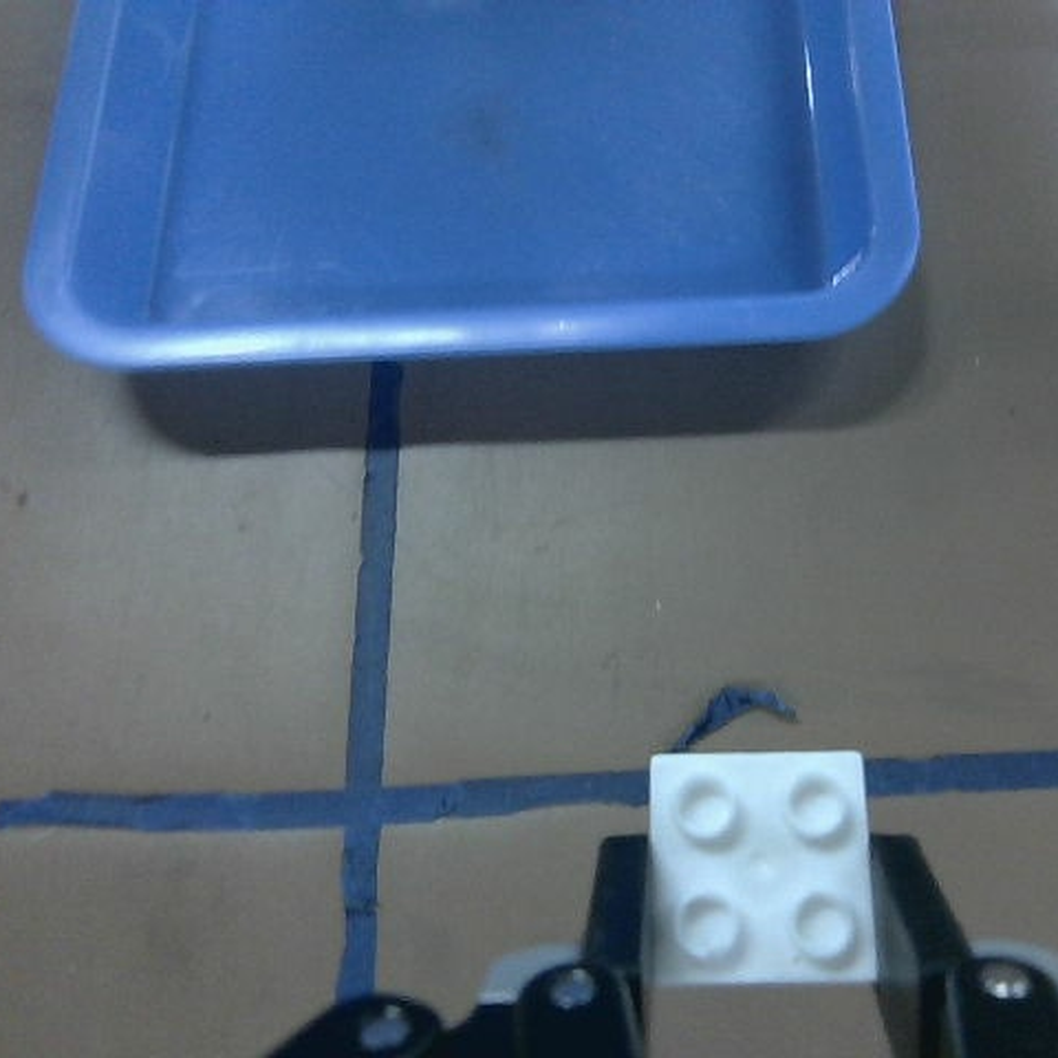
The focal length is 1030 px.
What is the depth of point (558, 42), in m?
0.348
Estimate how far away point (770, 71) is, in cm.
34.2
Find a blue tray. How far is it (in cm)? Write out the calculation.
Location: (285, 177)
Edges: (45, 184), (911, 184)
Apparent size = 911 - 45 = 866 px
Actual size ≈ 25.3 cm
Distance = focal length * actual size / apparent size = 1030 * 25.3 / 866 = 30.1 cm
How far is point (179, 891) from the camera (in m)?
0.264
